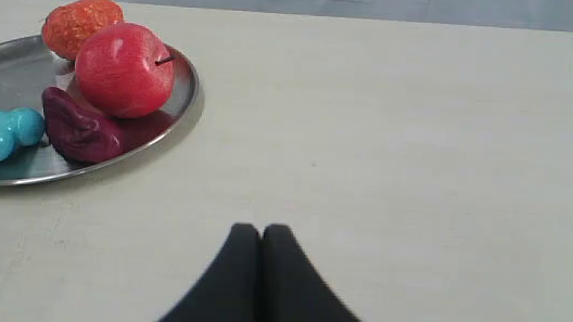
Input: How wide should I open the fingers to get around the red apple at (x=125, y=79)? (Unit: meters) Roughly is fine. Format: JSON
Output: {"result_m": 0.08}
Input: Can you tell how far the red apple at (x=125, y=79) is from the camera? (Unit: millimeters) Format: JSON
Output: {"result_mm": 433}
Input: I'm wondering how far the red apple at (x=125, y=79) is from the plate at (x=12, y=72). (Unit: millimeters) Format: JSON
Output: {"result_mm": 185}
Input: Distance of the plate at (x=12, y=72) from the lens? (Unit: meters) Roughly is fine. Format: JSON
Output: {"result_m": 0.55}
